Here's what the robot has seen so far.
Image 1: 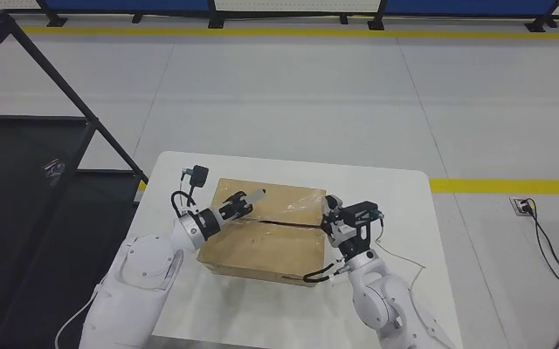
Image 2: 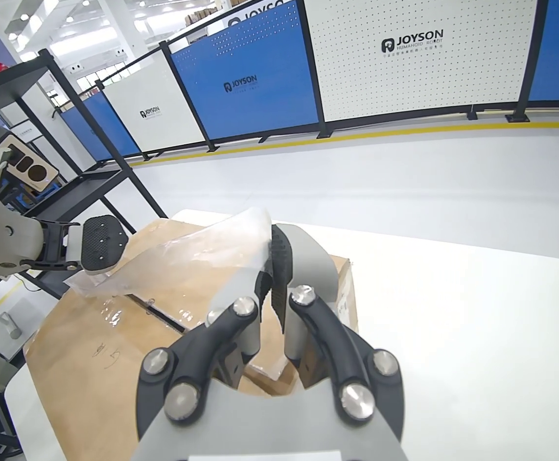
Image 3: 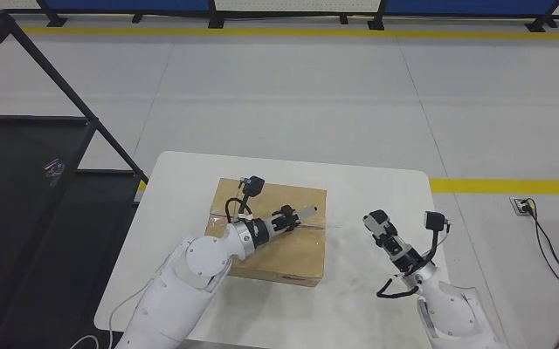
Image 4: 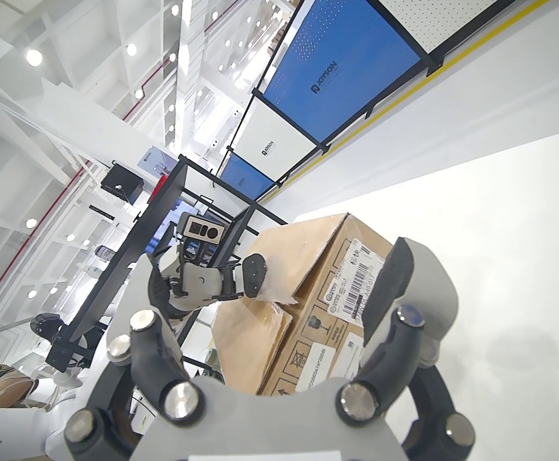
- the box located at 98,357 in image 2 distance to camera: 0.22 metres.
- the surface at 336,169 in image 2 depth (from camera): 1.85 metres.
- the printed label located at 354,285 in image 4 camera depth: 0.26 metres.
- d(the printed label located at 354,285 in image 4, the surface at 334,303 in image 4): 0.03 metres.
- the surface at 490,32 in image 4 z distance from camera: 1.46 metres.
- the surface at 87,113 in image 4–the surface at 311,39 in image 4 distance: 3.27 metres.
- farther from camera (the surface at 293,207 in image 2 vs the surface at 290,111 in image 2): The surface at 290,111 in image 2.
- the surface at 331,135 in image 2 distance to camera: 2.33 metres.
